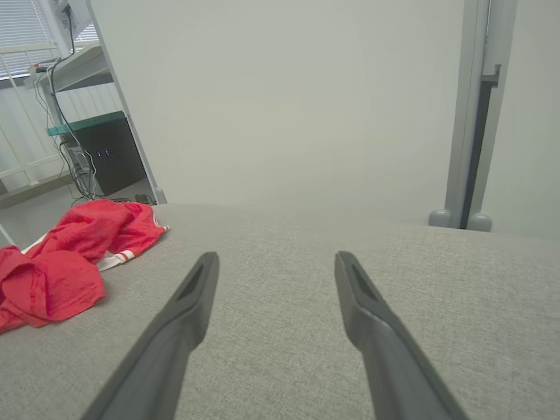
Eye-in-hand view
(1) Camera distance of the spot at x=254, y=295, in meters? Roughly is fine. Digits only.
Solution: 0.24
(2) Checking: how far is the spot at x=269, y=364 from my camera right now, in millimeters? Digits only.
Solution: 176
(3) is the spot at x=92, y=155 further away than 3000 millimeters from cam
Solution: no
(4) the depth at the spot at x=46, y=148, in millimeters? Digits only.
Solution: 2442
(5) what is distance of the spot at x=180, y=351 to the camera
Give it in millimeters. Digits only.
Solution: 68
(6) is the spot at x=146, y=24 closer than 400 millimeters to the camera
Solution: no
